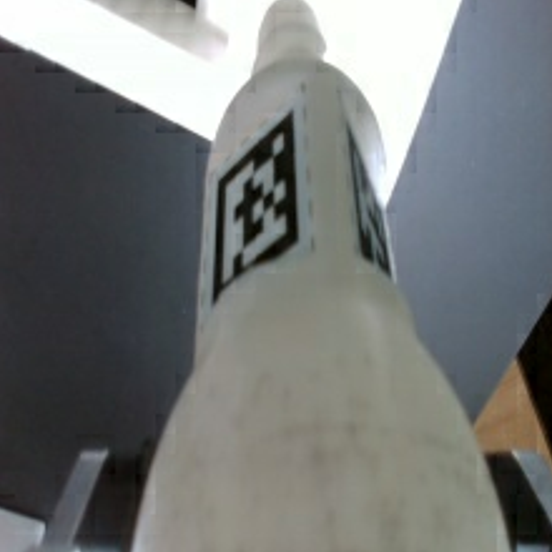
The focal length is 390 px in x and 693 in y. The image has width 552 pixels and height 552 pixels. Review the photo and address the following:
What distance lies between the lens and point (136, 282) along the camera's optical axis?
0.849ft

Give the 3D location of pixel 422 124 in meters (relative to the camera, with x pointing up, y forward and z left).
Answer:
(0.048, 0.221, -0.082)

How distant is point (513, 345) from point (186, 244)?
23.5 cm

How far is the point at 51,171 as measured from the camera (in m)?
0.228

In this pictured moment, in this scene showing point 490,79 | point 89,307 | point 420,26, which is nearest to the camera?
point 420,26

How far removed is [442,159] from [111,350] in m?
0.228

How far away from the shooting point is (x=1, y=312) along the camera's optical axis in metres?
0.266

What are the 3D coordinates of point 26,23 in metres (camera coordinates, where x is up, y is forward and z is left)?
(0.059, 0.166, 0.104)

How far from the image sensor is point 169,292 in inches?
10.32

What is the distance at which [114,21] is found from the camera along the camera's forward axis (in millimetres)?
167

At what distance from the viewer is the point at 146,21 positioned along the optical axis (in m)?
0.173

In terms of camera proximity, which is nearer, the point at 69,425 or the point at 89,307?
the point at 89,307

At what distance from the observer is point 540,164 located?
0.231m

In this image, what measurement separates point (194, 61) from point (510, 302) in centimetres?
22.9

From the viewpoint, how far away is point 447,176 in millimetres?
234

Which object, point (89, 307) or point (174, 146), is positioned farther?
point (89, 307)

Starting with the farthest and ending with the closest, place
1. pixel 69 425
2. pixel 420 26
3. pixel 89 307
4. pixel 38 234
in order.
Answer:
pixel 69 425 > pixel 89 307 > pixel 38 234 > pixel 420 26

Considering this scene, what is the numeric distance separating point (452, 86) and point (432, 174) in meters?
0.031

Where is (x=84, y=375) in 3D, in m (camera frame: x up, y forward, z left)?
(-0.040, 0.290, 0.139)

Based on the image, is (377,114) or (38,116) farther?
(38,116)

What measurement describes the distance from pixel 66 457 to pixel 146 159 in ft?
0.602

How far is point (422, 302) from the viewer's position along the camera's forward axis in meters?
0.270
